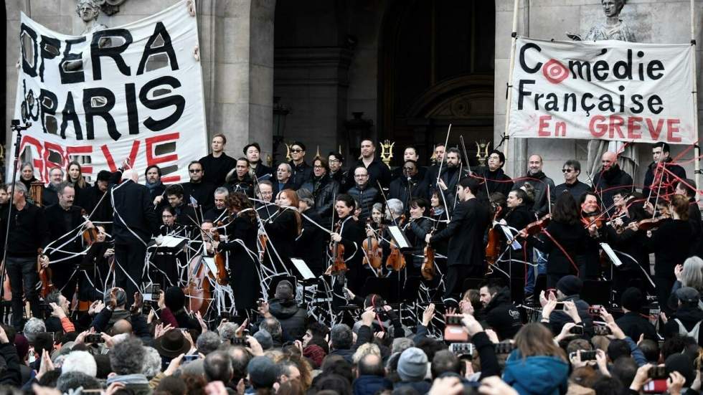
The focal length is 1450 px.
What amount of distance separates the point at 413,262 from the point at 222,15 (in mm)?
6108

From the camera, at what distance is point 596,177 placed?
18.5 meters

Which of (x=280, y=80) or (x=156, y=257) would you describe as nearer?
(x=156, y=257)

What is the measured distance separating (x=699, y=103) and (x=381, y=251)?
5.11m

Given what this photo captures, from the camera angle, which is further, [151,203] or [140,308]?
[151,203]

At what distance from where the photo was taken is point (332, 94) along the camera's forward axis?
25.2m

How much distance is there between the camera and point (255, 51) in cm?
2158

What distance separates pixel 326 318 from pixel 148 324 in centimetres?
407

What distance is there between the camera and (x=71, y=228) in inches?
734

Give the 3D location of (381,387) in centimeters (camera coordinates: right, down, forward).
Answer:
(19, 118, 898)

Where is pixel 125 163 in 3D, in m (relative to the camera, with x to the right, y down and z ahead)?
(-3.30, -0.49, 21.12)

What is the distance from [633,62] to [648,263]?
10.7 feet

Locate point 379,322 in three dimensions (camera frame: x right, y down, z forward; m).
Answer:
(0.26, 1.16, 13.38)

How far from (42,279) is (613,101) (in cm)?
769

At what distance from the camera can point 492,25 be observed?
81.4 feet

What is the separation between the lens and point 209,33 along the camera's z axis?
69.6ft

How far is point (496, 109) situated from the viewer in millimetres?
19922

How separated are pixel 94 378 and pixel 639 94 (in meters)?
11.5

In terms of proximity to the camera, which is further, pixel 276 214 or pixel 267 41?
pixel 267 41

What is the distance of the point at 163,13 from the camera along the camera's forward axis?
21219mm

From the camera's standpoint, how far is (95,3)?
849 inches

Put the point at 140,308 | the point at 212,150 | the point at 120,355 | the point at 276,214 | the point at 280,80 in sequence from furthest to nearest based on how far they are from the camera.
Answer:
the point at 280,80, the point at 212,150, the point at 276,214, the point at 140,308, the point at 120,355

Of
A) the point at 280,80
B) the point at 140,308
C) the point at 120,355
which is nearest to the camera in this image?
the point at 120,355
